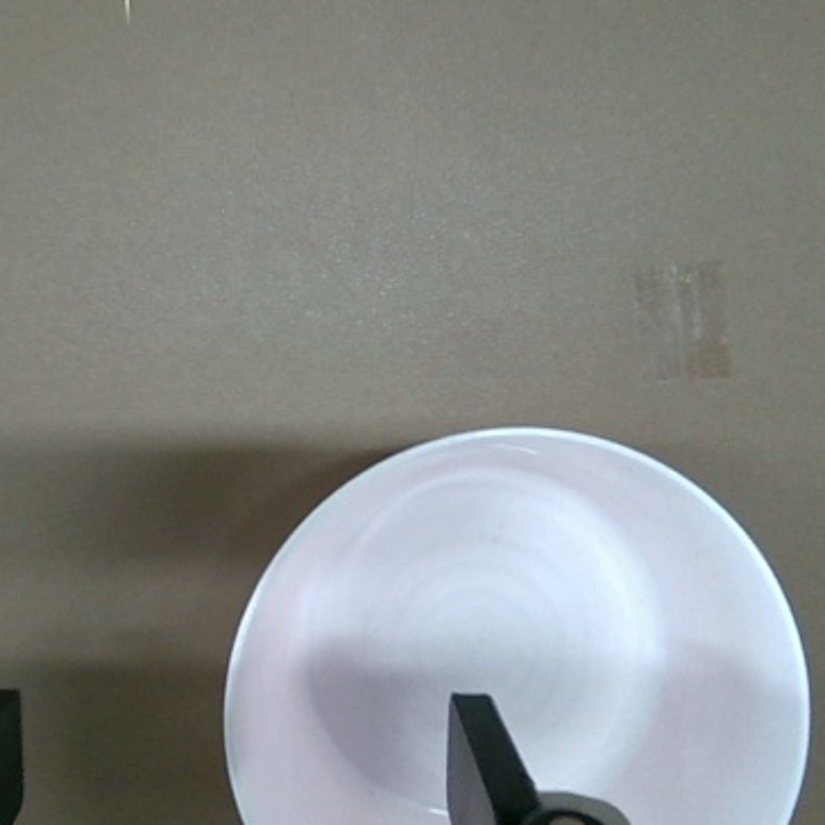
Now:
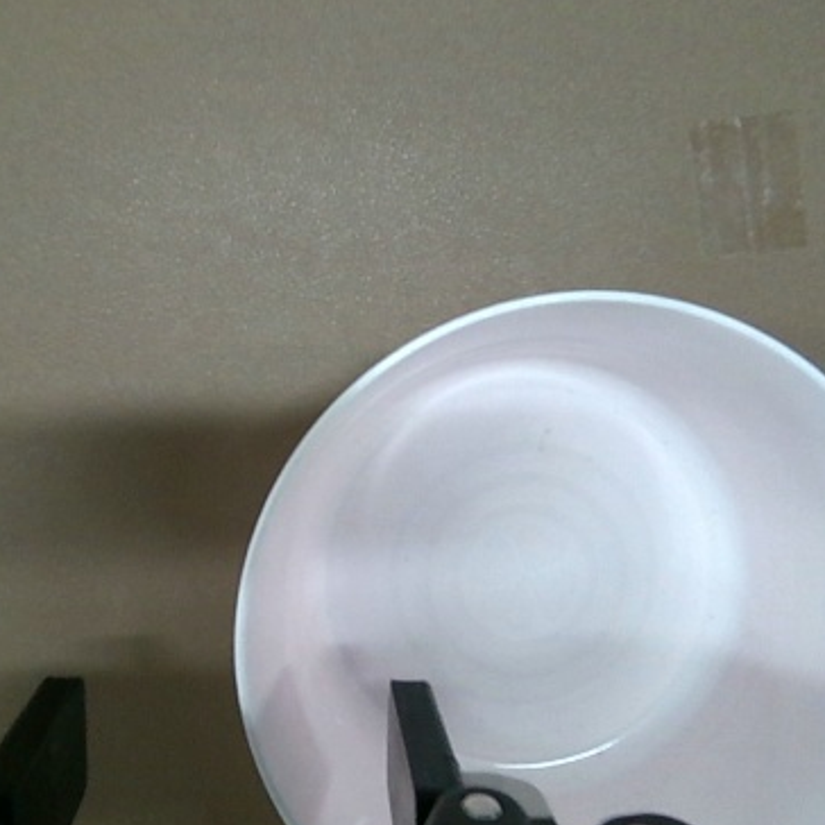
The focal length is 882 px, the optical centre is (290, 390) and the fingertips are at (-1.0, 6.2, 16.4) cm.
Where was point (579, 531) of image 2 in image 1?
[525, 611]
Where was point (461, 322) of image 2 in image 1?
[435, 444]
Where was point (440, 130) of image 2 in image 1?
[421, 264]
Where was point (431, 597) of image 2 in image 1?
[394, 656]
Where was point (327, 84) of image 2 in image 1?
[325, 221]
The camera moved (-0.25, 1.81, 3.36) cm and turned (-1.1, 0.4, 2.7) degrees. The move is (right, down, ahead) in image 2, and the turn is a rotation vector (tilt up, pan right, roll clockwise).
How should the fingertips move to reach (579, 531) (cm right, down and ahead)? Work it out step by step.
In image 1: (525, 611)
Lens distortion: small
Corrected for the turn = (525, 611) rotated by (1.1, -0.4, -2.7) degrees = (527, 582)
Shift in x = 527 - 579 = -52 px
Pixels from centre = 527 - 290 = 237 px
Depth = (focal length × move right - pixels from centre × move ahead) / shift = (882 × (-0.25) - 237 × 3.36) / (-52) = (-220.5 - 796.32) / (-52) = -1016.82 / (-52) = 19.6 cm
Right of the camera = (x - centre x) × depth / focal length = (579 - 290) × 19.6 / 882 = 6.4 cm
Down from the camera = (y - centre y) × depth / focal length = (531 - 390) × 19.6 / 882 = 3.1 cm
From the fingertips = (right, down, depth) - fingertips = (6.4, 3.1, 19.6) - (-1.0, 6.2, 16.4) = (7.4, -3.1, 3.2) cm
If I closed now, would that point be between the fingertips? no
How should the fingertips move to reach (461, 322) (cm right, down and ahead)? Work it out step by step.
In image 1: (435, 444)
Lens distortion: small
Corrected for the turn = (435, 444) rotated by (1.1, -0.4, -2.7) degrees = (431, 420)
Shift in y = 420 - 322 = 98 px
Pixels from centre = 420 - 390 = 30 px
Depth = (focal length × move down - pixels from centre × move ahead) / shift = (882 × 1.81 - 30 × 3.36) / 98 = (1596.42 - 100.8) / 98 = 1495.62 / 98 = 15.3 cm
Right of the camera = (x - centre x) × depth / focal length = (461 - 290) × 15.3 / 882 = 3.0 cm
Down from the camera = (y - centre y) × depth / focal length = (322 - 390) × 15.3 / 882 = -1.2 cm
From the fingertips = (right, down, depth) - fingertips = (3.0, -1.2, 15.3) - (-1.0, 6.2, 16.4) = (4.0, -7.4, -1.1) cm
If I closed now, would that point be between the fingertips? no
